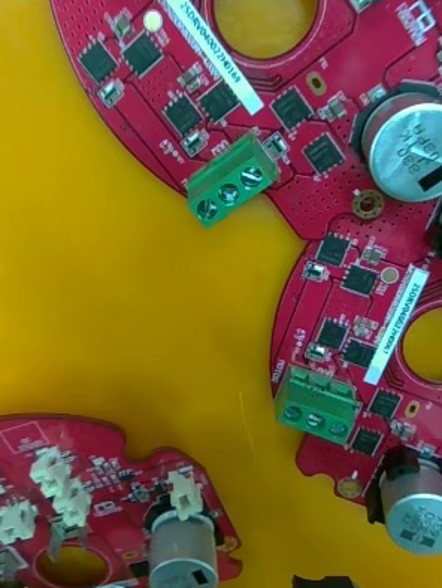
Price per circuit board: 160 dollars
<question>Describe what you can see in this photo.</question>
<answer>Several red circuit boards with curved edges lie on a yellow-orange surface. They carry small black chips, connectors and silver cylindrical capacitors. Two of them have green screw terminal blocks and white printed labels.</answer>
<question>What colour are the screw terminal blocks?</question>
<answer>Green</answer>
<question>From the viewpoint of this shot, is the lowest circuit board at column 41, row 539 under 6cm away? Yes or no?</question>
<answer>No</answer>
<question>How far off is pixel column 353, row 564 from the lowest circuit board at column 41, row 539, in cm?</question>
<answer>8.6</answer>
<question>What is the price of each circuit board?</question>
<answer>Each circuit board costs 160 dollars.</answer>
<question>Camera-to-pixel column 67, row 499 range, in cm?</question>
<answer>13.0</answer>
